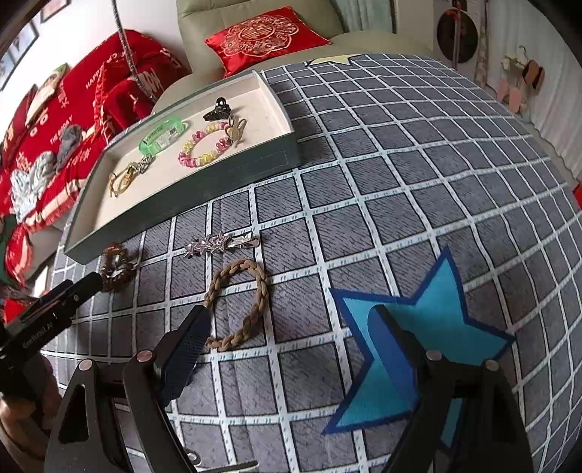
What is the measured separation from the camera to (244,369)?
0.390 ft

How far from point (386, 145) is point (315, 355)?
17.9cm

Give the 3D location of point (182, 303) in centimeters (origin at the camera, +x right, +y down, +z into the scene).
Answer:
(-7.9, 4.8, 14.9)

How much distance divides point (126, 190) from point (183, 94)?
51.1 cm

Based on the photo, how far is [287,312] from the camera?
133 mm

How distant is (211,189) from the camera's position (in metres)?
0.182

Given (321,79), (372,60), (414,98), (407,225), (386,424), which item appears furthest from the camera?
(372,60)

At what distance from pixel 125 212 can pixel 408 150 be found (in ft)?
0.847

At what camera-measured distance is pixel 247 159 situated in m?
0.168

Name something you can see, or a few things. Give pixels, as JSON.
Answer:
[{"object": "braided bracelet", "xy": [238, 304]}]

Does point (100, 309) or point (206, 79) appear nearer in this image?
point (100, 309)

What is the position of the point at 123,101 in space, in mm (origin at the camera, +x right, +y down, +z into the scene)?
(-618, -517, 577)

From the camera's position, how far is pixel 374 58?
0.308 meters

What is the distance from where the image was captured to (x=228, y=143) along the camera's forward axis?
216 mm

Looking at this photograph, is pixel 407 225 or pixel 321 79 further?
pixel 321 79

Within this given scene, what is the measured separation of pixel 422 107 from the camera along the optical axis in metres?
0.211

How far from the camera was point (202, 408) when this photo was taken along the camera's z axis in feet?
0.355

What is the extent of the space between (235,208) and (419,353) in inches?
6.29
